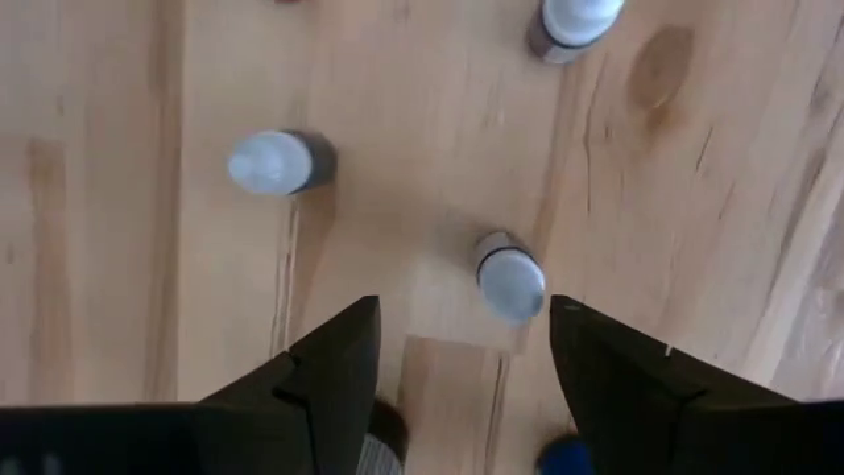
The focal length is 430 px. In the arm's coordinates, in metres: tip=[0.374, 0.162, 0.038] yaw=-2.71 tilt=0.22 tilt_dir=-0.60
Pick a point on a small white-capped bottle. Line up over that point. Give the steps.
Small white-capped bottle: pixel (509, 280)
Going straight down, the gripper lands at: (472, 272)
Error right in the picture ≈ 0.011 m
Error up in the picture ≈ 0.006 m
Picture right, in the arm's axes = (cos(yaw), sin(yaw)) = (cos(-2.71), sin(-2.71)) = (-0.908, -0.418)
Picture up, in the arm's axes = (-sin(yaw), cos(yaw)) = (0.418, -0.908)
Move = error right * picture right + error up * picture up = 0.011 * (-0.908, -0.418) + 0.006 * (0.418, -0.908) = (-0.007, -0.010) m
New position = tip + move = (0.374, 0.162) + (-0.007, -0.010) = (0.367, 0.152) m
Distance to move = sqrt((-0.007)^2 + (-0.010)^2) = 0.012 m
Already lined up (within 0.02 m)? 0.012 < 0.02, so yes
